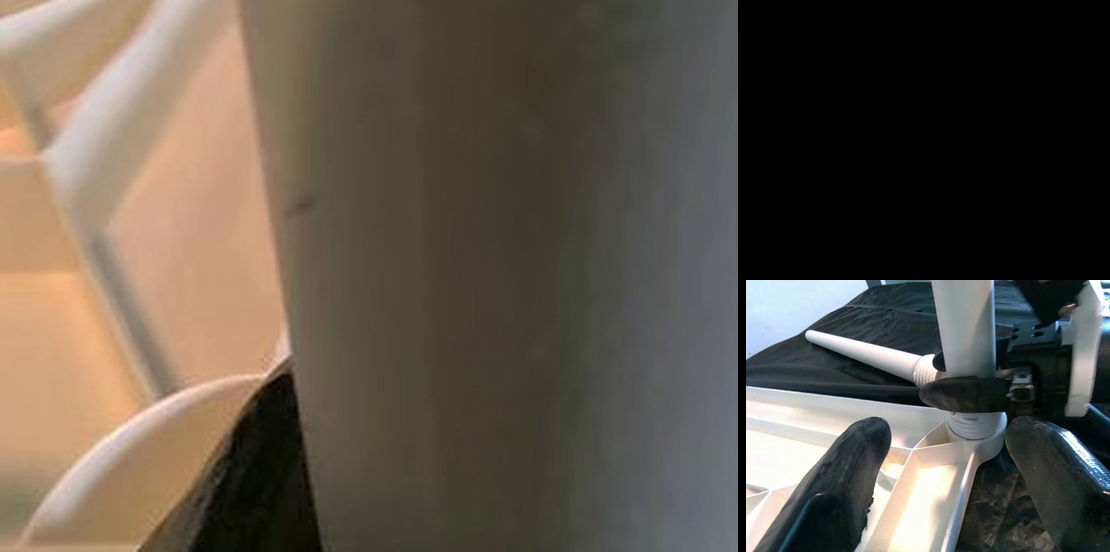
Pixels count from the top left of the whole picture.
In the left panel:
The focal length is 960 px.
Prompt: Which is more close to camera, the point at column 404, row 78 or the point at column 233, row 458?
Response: point at column 404, row 78

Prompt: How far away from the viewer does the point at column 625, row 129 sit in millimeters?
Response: 46

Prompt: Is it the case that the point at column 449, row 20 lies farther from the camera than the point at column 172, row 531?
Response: Nope.

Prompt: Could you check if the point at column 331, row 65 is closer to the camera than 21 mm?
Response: Nope.

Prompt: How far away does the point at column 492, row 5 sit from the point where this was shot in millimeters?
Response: 45

